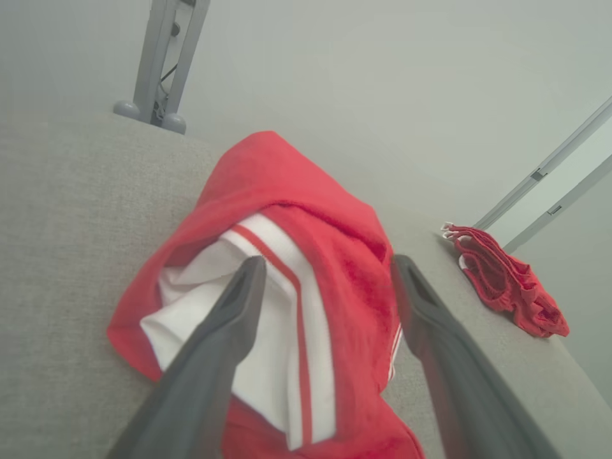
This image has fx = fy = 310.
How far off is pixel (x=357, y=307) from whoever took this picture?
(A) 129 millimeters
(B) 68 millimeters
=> (A) 129 millimeters
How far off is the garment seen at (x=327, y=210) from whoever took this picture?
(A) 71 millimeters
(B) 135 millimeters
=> (B) 135 millimeters
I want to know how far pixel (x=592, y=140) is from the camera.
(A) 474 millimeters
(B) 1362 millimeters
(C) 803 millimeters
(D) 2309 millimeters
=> (C) 803 millimeters
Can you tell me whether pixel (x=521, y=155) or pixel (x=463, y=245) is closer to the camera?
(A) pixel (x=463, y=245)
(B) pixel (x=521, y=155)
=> (A) pixel (x=463, y=245)
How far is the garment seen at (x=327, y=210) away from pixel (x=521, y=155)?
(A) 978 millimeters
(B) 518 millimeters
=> (A) 978 millimeters
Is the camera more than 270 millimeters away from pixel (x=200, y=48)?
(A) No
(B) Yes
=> (B) Yes
